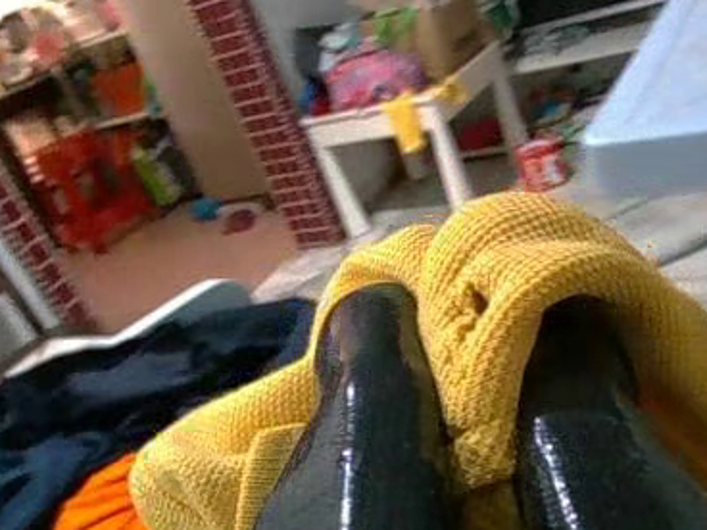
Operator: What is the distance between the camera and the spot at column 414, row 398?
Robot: 6.6 cm
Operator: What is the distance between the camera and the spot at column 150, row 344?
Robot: 72.9 cm
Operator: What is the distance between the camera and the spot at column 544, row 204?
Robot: 8.3 cm
